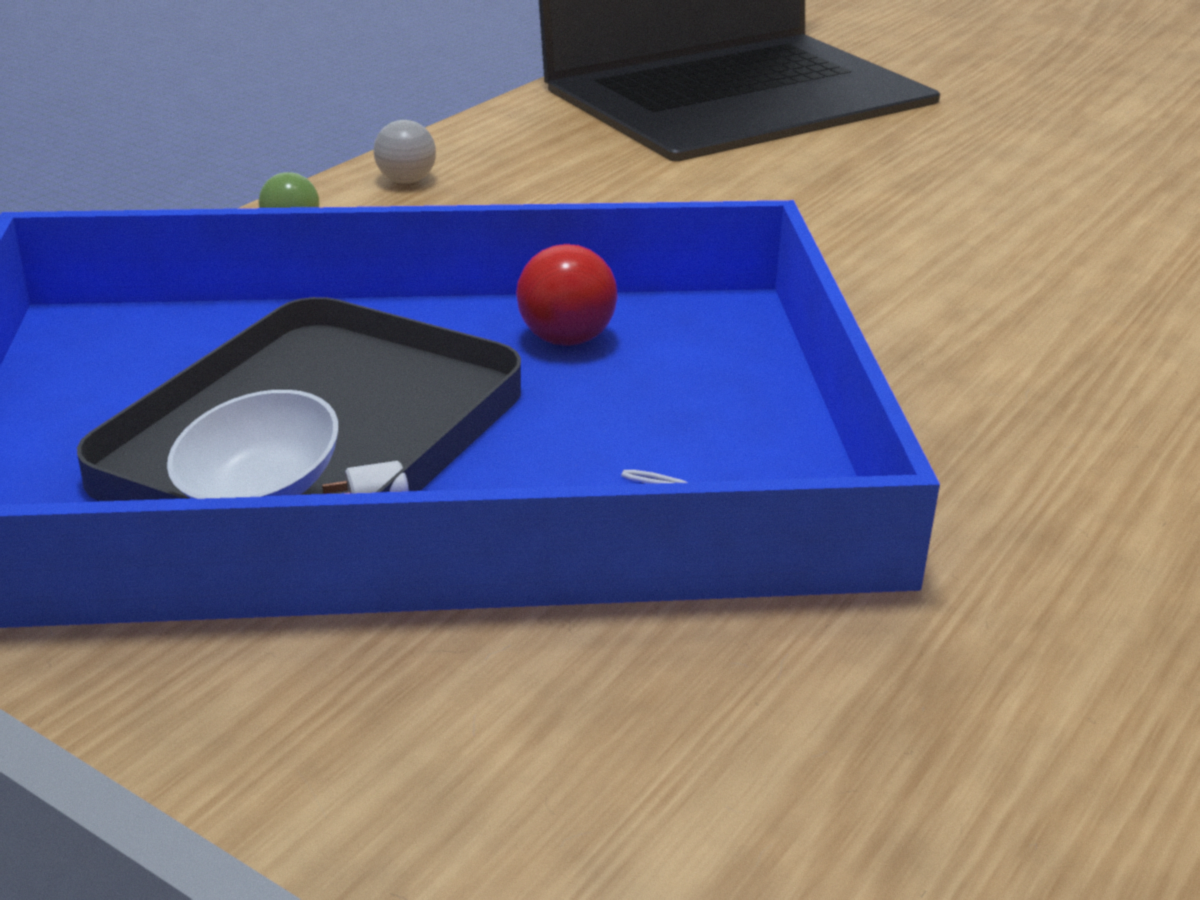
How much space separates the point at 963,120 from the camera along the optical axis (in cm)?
155.3

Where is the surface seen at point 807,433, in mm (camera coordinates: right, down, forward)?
(141, -11, 1018)

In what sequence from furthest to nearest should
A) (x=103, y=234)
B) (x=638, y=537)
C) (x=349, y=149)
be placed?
1. (x=349, y=149)
2. (x=103, y=234)
3. (x=638, y=537)

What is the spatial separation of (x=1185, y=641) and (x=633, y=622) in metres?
0.311

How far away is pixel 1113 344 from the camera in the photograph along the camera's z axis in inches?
45.06

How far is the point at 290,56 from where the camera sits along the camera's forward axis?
4.339m

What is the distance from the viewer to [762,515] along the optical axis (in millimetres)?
838

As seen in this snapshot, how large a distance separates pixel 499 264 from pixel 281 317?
17.5cm

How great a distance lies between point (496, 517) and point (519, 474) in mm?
147

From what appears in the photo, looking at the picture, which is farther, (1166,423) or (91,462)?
(1166,423)

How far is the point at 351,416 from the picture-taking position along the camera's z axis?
40.00 inches

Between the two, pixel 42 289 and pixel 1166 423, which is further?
pixel 42 289

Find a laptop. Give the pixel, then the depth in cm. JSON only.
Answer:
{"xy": [710, 72], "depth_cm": 162.2}

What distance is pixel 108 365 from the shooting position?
3.518ft

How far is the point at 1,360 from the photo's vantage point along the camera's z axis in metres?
1.070

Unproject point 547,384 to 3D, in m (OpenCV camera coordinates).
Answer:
(-0.037, -0.047, 1.065)

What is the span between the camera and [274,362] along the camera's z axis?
107.6 centimetres

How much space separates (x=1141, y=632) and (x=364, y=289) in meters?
0.627
